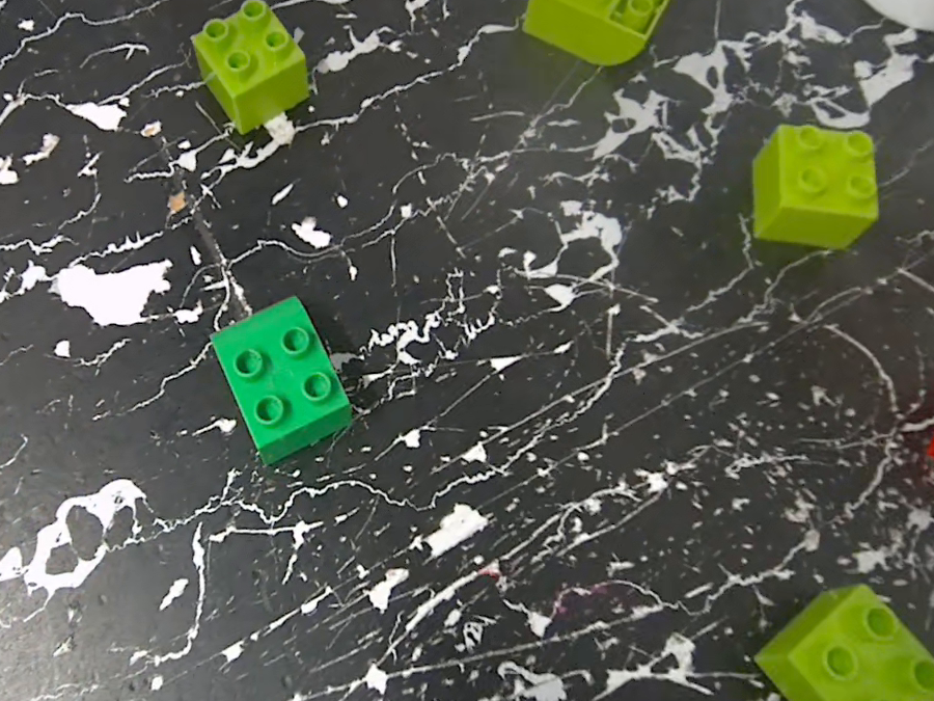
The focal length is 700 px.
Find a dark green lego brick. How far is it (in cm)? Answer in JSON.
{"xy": [281, 375], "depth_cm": 21.7}
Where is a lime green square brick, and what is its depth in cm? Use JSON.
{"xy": [814, 167], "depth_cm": 23.5}
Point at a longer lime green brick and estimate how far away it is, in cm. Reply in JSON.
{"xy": [848, 665], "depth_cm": 18.8}
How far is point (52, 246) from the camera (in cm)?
25.3
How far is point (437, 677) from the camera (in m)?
0.209
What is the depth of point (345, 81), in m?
0.274
